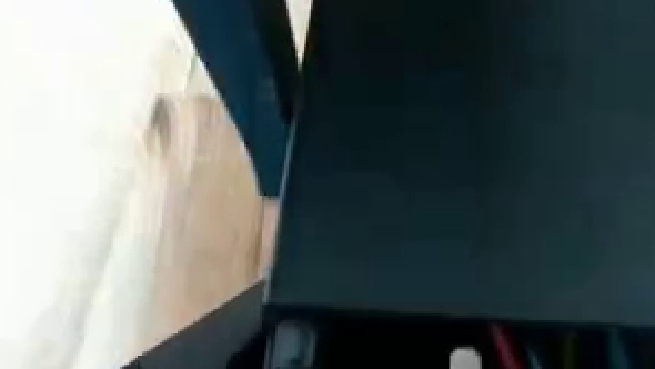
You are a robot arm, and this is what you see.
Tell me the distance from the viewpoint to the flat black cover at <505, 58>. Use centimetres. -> Roughly 9.6 centimetres from the viewpoint.
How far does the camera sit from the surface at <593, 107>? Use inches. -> Its depth is about 3.6 inches.
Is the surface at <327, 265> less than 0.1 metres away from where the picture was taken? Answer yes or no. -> Yes.
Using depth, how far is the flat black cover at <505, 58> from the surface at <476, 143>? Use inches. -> About 0.6 inches apart.
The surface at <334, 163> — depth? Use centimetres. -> Close to 9.0 centimetres.
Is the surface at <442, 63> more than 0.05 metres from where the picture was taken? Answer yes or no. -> Yes.
